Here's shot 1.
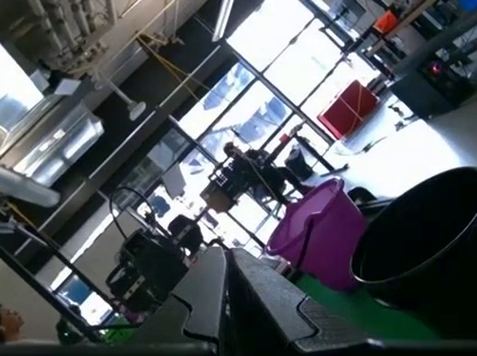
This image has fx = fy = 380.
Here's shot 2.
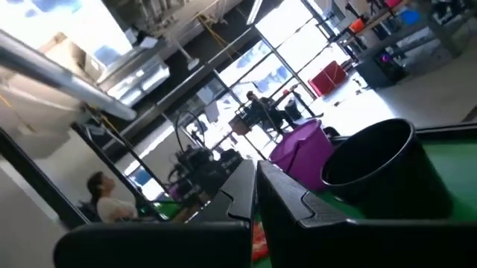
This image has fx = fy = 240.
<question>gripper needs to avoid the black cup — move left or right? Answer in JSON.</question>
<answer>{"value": "left"}</answer>
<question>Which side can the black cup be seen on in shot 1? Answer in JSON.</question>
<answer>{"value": "right"}</answer>
